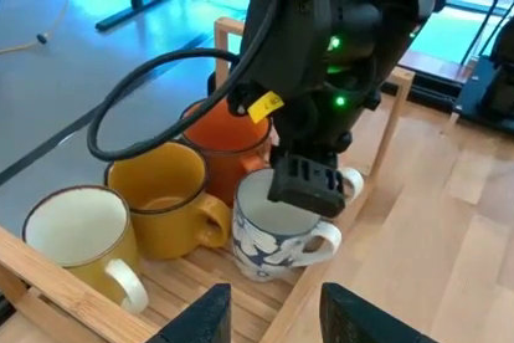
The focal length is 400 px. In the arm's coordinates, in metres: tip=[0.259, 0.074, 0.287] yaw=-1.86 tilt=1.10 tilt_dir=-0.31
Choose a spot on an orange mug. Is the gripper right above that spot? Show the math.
Orange mug: pixel (229, 134)
Going straight down, the gripper lands: below the image
Gap right in the image ≈ -0.014 m
Gap up in the image ≈ 0.387 m
Image right, in the arm's axes = (cos(yaw), sin(yaw)) = (cos(-1.86), sin(-1.86)) = (-0.285, -0.958)
Image up, in the arm's axes = (-sin(yaw), cos(yaw)) = (0.958, -0.285)
Move = gap right × image right + gap up × image up = -0.014 × (-0.285, -0.958) + 0.387 × (0.958, -0.285) = (0.375, -0.097) m
Target = tip + move = (0.259, 0.074) + (0.375, -0.097) = (0.634, -0.023) m
Length of the move = √(0.375² + (-0.097)²) = 0.387 m
Lined up (within 0.02 m)? 0.387 ≥ 0.02, so no
